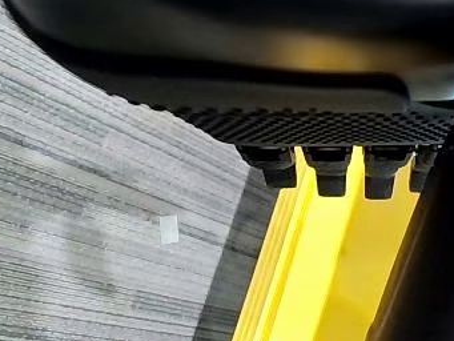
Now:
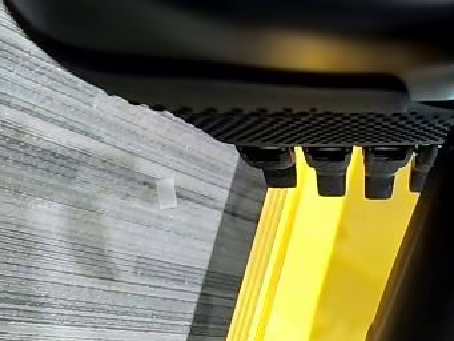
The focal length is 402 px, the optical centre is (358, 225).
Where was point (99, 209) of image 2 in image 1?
[101, 244]
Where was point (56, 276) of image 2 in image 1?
[55, 309]
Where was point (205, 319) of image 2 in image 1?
out of view
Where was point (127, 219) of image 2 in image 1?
[128, 253]
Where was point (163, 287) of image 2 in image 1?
[160, 321]
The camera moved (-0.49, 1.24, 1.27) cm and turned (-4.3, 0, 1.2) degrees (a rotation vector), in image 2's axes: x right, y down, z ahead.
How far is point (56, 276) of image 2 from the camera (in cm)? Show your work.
Same point in image 1: (55, 309)
Lens distortion: small
Without the rotation = (55, 309) rotated by (4.3, 0, -1.2) degrees = (61, 284)
Disparity in y = 284 - 276 = 8 px, too small to triangulate
Depth by eye ≈ 50.2 cm
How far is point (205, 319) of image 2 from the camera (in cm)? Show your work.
Same point in image 1: out of view, so can't triangulate
Depth by eye ≈ 63.6 cm
